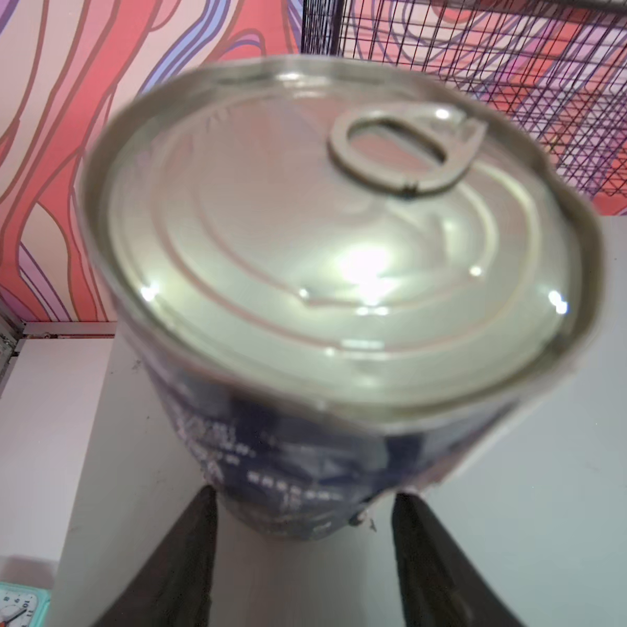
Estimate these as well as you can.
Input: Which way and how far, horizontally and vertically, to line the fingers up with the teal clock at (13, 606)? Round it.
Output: left 28 centimetres / down 31 centimetres
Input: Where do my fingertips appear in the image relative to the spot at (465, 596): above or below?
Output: above
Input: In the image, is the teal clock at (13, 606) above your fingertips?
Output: no
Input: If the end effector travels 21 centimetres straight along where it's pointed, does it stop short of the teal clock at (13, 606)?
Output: no
